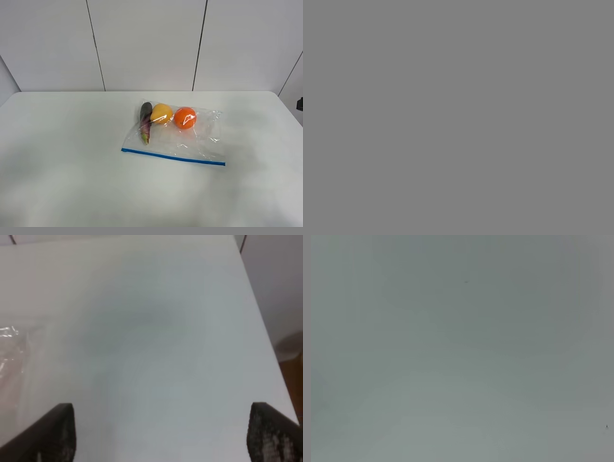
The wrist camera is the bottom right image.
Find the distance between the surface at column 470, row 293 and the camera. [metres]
I'd estimate 0.424 metres.
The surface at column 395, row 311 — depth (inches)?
Roughly 16.1 inches.
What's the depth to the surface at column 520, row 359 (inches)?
Somewhere near 15.7 inches.
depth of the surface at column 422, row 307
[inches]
Close to 16.3 inches.
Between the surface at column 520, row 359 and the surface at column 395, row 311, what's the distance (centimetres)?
I'd say 10.2 centimetres.
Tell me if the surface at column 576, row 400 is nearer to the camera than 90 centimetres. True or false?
True.
